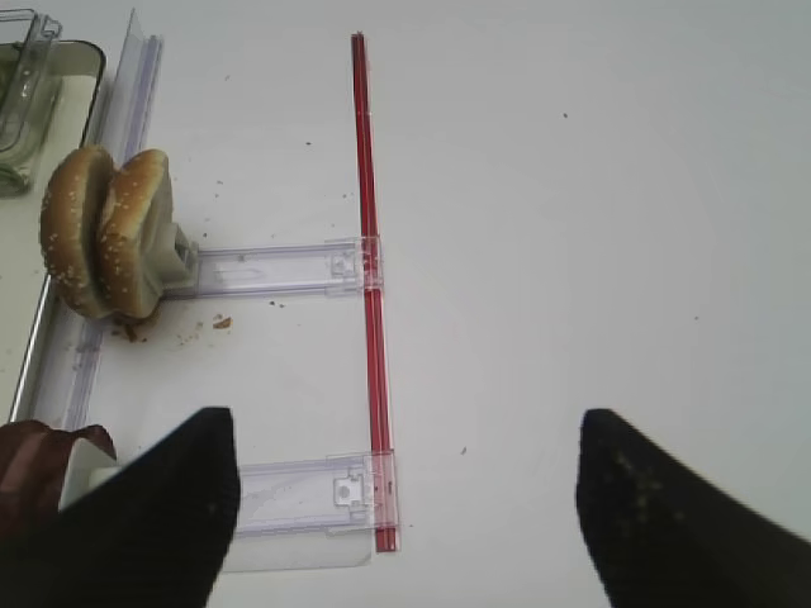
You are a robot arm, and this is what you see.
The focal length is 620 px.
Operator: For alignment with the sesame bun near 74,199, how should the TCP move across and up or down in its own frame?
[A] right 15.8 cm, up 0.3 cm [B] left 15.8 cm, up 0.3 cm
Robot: [B]
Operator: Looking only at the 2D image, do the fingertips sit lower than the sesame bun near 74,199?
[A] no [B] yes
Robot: [B]
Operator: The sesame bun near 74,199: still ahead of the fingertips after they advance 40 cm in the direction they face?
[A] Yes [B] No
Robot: [B]
